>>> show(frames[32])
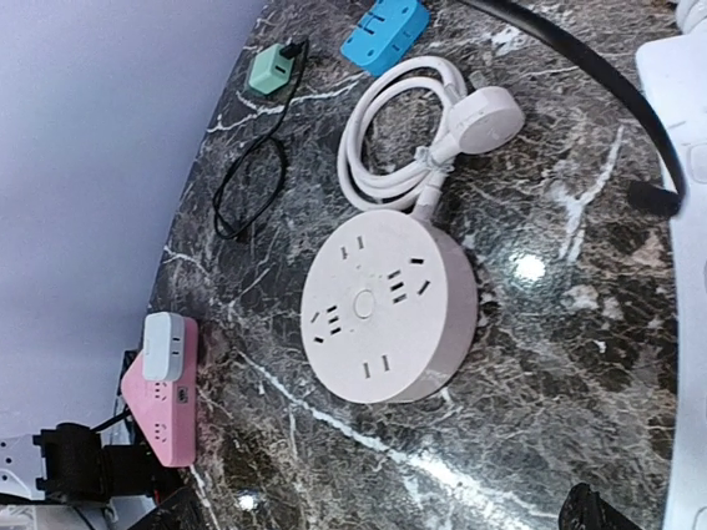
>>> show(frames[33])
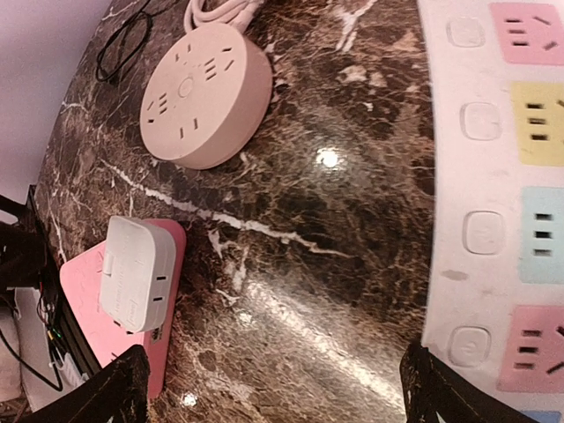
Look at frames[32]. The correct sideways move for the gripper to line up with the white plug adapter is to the left.
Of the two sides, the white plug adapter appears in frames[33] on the left.
